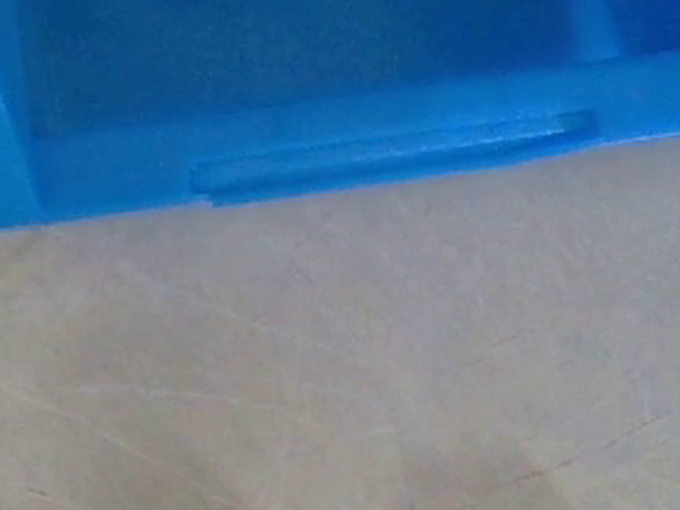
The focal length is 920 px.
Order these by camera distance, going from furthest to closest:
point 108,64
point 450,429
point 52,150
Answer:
point 450,429, point 108,64, point 52,150

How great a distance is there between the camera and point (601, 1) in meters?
0.22

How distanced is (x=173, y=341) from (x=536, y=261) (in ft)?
0.30

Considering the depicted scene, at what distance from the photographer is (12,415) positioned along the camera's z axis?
20.5 cm

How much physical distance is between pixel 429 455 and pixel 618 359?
53 millimetres

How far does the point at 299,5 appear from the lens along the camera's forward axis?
0.711 feet

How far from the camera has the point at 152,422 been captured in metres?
0.21

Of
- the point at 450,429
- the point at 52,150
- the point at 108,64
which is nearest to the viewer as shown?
the point at 52,150

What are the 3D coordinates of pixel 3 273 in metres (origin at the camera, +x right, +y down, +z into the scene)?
(-0.078, 0.004, 0.205)

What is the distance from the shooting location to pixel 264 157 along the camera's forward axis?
0.17 meters

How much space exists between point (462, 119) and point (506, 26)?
0.06 metres

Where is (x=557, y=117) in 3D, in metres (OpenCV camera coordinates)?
(0.039, -0.025, 0.177)

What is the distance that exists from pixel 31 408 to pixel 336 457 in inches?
2.93

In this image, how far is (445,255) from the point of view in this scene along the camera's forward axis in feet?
0.75

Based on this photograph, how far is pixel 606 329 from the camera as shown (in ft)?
0.78

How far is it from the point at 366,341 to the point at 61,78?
9.5 centimetres

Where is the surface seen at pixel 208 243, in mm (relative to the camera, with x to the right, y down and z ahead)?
(-31, -3, 215)

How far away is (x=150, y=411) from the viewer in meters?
0.21

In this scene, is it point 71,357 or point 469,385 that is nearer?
point 71,357

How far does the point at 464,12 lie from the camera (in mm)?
225

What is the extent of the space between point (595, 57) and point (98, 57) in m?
0.12

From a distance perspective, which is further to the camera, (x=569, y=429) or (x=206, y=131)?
(x=569, y=429)

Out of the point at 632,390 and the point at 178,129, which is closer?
the point at 178,129
